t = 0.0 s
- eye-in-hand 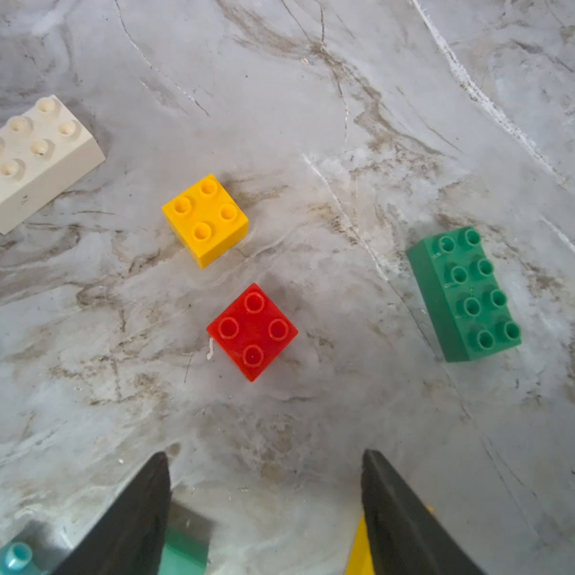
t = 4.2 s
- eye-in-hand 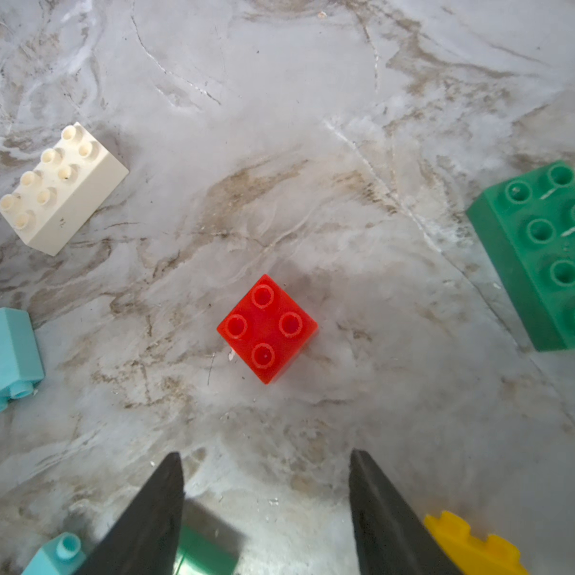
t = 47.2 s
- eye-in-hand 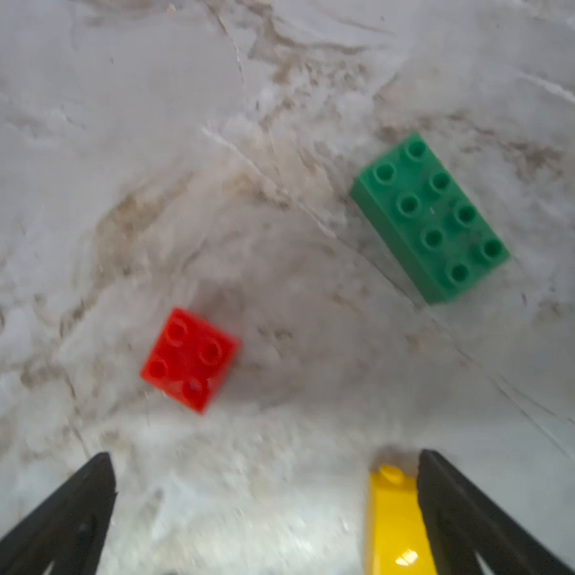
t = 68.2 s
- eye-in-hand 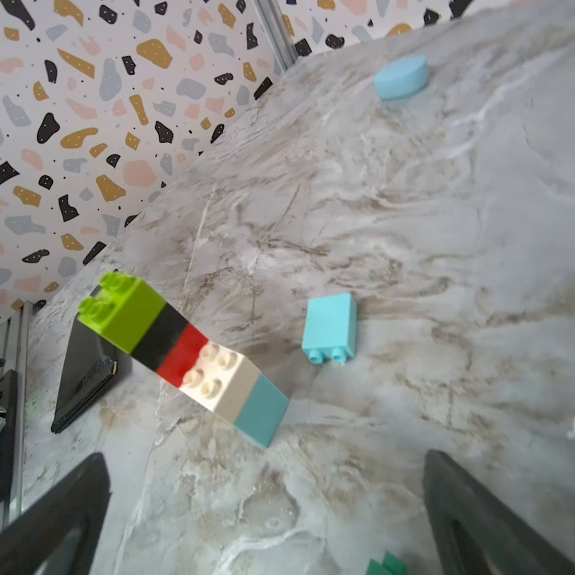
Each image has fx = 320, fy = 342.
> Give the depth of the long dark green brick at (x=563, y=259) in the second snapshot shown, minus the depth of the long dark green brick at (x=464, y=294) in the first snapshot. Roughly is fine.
-0.05 m.
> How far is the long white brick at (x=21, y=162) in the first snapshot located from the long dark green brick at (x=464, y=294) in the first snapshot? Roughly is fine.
0.23 m.
